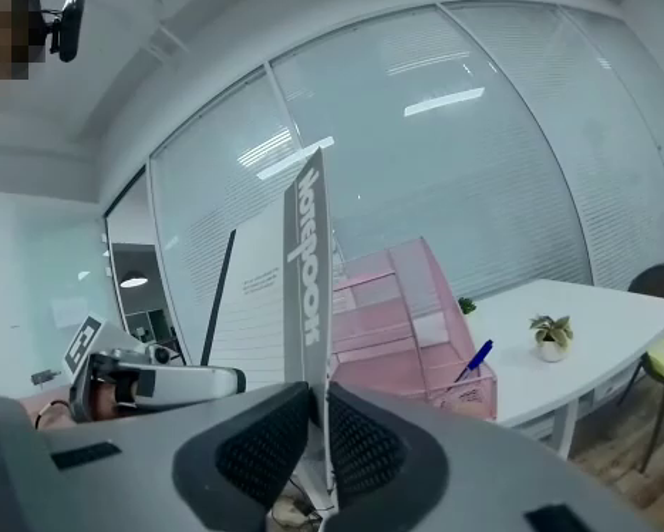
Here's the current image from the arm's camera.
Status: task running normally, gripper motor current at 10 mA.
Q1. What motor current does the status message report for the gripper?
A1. The reported gripper motor current is 10 mA.

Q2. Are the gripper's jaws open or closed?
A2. The gripper's jaws are closed on an object.

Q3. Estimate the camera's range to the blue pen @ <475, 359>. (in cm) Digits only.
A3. 25.1

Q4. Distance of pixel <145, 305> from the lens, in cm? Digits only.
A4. 328.7

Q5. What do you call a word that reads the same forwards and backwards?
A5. A palindrome

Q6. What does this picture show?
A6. A gripper holds a notebook in front of a pink desk organizer, with a white table and glass partitions in the background.

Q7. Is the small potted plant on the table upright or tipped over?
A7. Standing upright

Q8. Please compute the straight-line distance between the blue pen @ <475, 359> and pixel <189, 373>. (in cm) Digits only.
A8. 32.5

